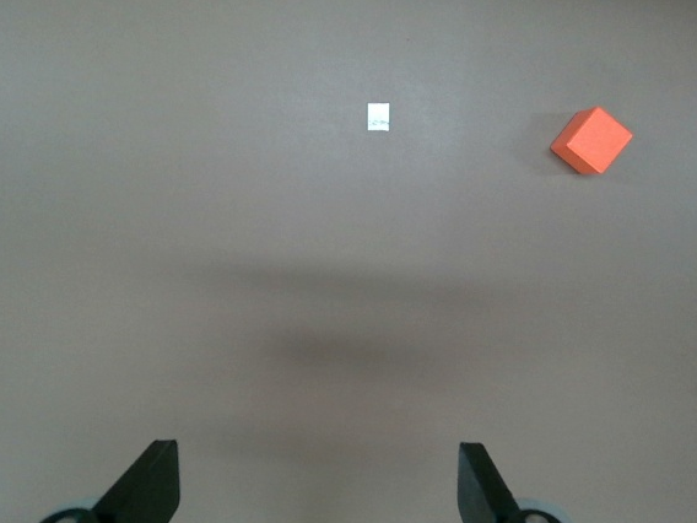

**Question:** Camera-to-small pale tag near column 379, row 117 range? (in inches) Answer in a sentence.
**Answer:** The small pale tag near column 379, row 117 has a depth from the camera of 21.1 inches.

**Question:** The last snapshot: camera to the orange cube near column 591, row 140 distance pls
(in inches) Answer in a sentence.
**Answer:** The camera sees the orange cube near column 591, row 140 at a depth of 19.3 inches.

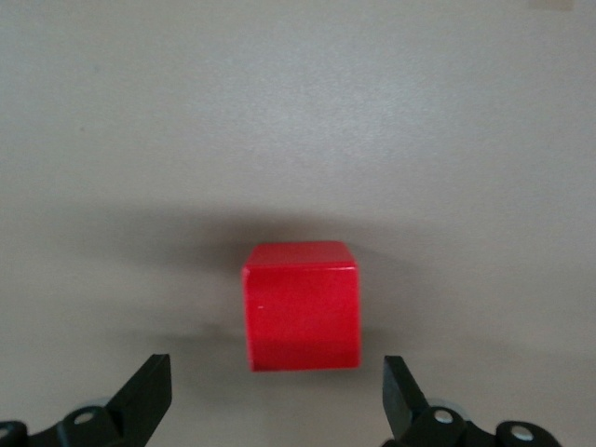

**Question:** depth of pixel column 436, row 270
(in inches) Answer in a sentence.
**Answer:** The distance from the camera to pixel column 436, row 270 is 7.8 inches.

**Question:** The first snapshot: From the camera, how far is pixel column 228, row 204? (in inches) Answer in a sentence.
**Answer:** As far as I can tell, pixel column 228, row 204 is 22.0 inches from the camera.

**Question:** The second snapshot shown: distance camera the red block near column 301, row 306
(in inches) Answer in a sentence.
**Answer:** The estimated depth of the red block near column 301, row 306 from the camera is 5.7 inches.

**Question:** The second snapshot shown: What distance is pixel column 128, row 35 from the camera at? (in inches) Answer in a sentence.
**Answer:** Looking through the camera, pixel column 128, row 35 is about 6.9 inches away.

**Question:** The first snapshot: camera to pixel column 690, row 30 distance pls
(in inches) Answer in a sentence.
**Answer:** The range from the camera to pixel column 690, row 30 is 20.0 inches.

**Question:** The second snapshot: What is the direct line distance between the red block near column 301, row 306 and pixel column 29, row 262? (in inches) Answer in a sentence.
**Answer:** As the crow flies, the red block near column 301, row 306 to pixel column 29, row 262 is 6.1 inches.

